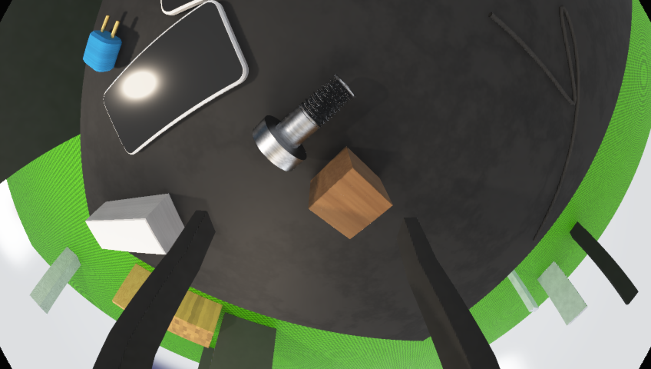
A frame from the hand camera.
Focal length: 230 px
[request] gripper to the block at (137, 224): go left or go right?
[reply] left
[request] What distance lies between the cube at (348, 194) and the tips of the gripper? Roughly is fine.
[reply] approx. 4cm
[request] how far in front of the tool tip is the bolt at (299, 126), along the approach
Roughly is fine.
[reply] approx. 4cm
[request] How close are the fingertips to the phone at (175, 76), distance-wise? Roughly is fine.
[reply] approx. 14cm
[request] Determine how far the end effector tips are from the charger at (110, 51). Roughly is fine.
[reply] approx. 21cm
